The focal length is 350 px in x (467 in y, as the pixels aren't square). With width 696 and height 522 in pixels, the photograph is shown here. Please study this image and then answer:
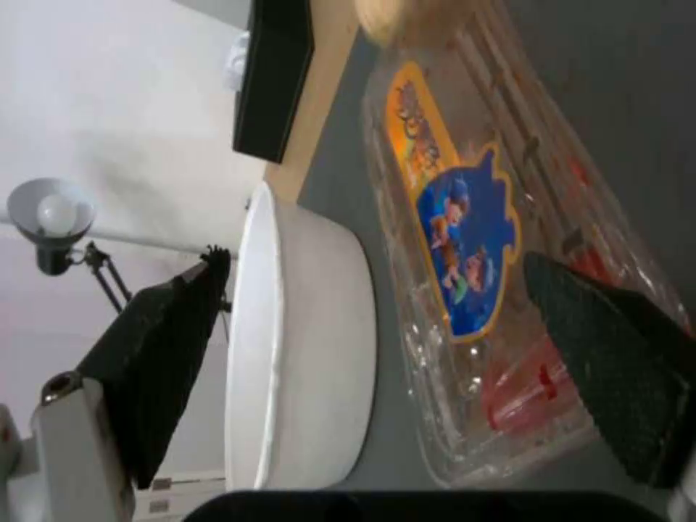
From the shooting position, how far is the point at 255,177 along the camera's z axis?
0.87 meters

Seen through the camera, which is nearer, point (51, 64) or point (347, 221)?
point (347, 221)

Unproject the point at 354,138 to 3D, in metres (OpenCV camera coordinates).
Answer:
(0.007, -0.094, 0.377)

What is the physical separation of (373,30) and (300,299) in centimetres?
16.8

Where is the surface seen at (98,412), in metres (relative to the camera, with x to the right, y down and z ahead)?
(-0.048, 0.023, 0.068)

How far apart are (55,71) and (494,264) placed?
0.82 meters

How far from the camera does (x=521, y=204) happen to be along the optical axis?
17.2cm

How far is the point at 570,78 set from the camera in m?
0.16

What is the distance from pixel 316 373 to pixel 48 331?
109.1cm

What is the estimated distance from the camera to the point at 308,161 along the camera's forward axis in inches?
20.85

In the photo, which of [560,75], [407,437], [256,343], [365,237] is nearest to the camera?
[560,75]

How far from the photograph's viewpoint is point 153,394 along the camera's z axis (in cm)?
8.2

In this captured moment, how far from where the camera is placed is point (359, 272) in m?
0.30

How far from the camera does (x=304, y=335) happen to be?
24.3 cm

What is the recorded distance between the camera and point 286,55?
1.855 ft

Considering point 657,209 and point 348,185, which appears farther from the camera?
point 348,185

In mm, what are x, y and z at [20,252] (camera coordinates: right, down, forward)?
(-796, -6, 857)

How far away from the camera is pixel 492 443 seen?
0.572 ft

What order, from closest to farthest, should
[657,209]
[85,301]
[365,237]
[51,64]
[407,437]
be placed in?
[657,209] < [407,437] < [365,237] < [51,64] < [85,301]

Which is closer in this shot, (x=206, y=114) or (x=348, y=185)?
(x=348, y=185)

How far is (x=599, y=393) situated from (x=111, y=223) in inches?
42.09

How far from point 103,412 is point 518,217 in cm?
17.0

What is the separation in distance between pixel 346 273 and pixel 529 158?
15.5cm
